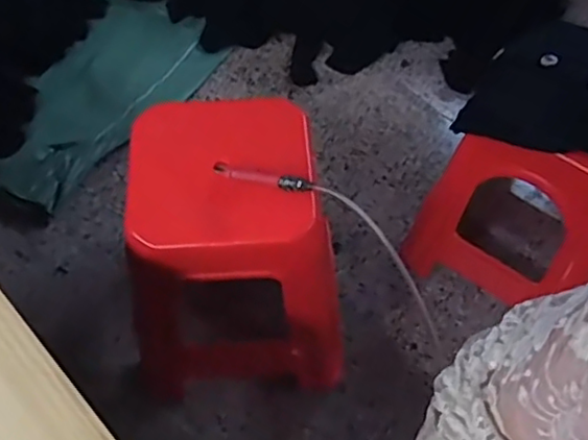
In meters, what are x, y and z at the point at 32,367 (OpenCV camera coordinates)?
(-0.266, 0.150, 0.681)

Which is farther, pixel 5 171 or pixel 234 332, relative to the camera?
pixel 5 171

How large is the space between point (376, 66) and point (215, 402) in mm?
1042

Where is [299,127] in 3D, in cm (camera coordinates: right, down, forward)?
(0.9, -15.5, 113.4)

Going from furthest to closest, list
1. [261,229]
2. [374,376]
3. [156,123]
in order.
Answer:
[374,376]
[156,123]
[261,229]

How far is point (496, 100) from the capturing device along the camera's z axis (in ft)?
3.770

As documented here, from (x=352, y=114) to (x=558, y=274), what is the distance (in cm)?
72.3

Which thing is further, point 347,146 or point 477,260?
point 347,146

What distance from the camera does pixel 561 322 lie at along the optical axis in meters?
0.327

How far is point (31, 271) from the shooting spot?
1.538 m

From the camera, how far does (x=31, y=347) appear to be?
2.273 feet

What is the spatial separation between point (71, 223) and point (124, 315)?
27.3 cm

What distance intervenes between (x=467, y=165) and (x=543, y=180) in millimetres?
155

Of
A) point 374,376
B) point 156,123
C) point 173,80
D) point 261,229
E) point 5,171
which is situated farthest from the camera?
point 173,80

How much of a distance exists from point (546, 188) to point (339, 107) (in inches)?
29.24

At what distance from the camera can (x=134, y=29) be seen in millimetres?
1907

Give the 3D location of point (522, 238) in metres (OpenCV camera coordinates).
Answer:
(0.542, 0.043, 1.591)

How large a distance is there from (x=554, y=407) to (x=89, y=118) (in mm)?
1633

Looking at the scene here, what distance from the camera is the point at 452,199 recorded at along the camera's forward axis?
138.6 centimetres

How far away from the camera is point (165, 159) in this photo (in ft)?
3.696

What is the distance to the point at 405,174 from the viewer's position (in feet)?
5.602

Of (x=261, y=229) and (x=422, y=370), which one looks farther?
(x=422, y=370)

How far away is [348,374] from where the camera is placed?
140.0 cm
